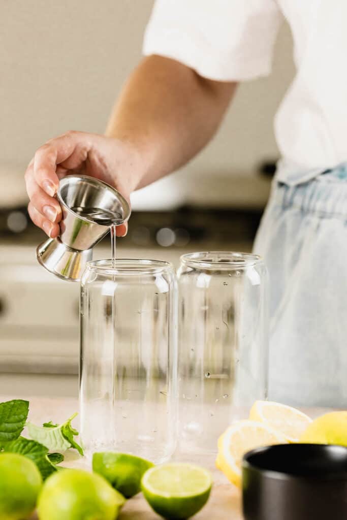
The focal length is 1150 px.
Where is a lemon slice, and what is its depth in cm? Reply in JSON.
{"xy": [242, 445], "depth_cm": 78.6}
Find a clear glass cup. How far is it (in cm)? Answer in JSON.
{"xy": [220, 344], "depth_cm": 88.0}
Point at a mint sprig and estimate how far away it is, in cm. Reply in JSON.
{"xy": [56, 435], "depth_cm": 83.3}
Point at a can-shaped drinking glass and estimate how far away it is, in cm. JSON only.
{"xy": [129, 358], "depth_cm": 84.3}
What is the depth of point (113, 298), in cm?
84.0
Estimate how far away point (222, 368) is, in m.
0.88
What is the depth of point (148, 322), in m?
0.85
